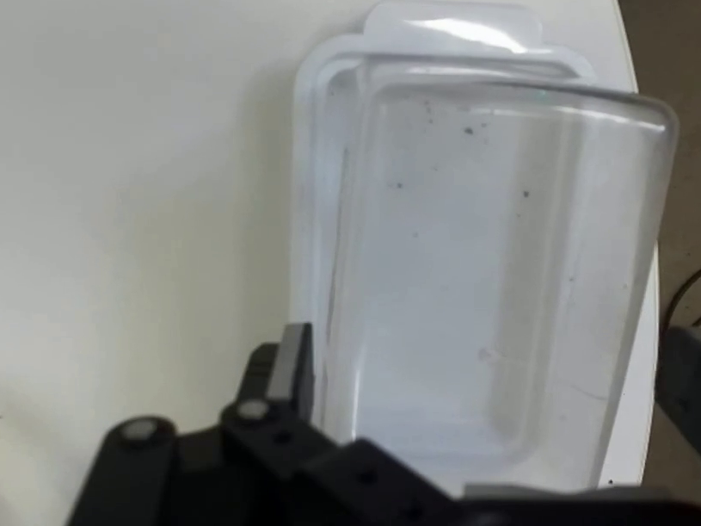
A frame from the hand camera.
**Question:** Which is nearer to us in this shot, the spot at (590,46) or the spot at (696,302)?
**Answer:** spot at (590,46)

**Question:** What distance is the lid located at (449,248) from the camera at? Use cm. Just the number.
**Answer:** 23.9

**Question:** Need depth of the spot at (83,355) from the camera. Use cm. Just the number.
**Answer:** 25.8

